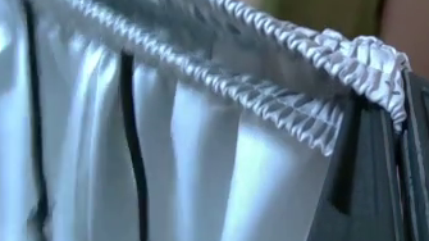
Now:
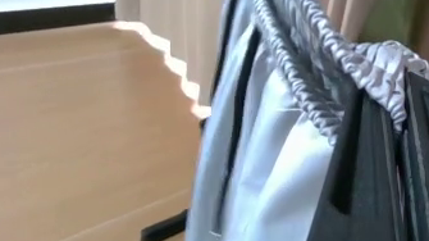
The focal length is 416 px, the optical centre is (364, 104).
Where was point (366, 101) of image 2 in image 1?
on the gripper
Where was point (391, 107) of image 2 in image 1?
on the gripper
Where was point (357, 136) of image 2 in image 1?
on the gripper
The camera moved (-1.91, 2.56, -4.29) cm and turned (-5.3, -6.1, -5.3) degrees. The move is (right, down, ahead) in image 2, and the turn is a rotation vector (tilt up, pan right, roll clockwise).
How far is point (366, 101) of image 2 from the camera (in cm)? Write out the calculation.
Same point in image 1: it moves with the camera, so can't triangulate
Estimated depth ≈ 10.4 cm
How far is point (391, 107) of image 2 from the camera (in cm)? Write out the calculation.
Same point in image 1: it moves with the camera, so can't triangulate
Estimated depth ≈ 10.1 cm
